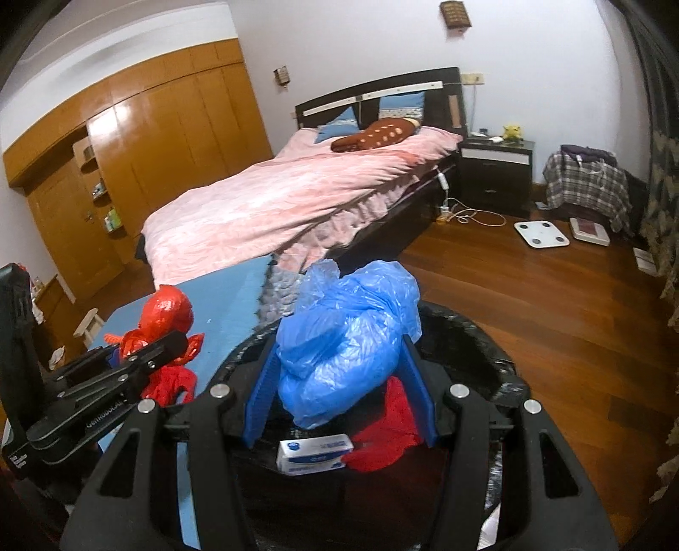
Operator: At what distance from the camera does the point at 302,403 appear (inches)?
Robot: 4.0 in
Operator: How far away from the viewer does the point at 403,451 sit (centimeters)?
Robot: 28.7 cm
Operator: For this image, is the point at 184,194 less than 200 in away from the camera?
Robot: Yep
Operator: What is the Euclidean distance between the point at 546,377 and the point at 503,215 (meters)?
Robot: 1.180 m
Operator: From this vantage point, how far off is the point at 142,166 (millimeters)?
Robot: 2187 mm
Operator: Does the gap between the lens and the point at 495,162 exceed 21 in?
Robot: Yep
